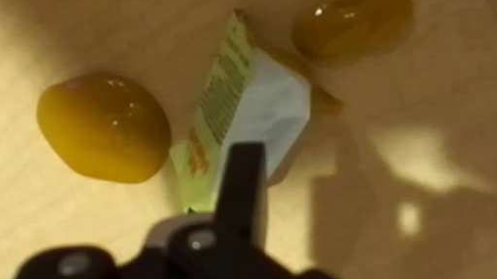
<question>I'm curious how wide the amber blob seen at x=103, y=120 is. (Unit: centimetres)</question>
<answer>Around 4.9 cm.</answer>
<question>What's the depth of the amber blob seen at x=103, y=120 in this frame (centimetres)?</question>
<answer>Around 24.4 cm.</answer>
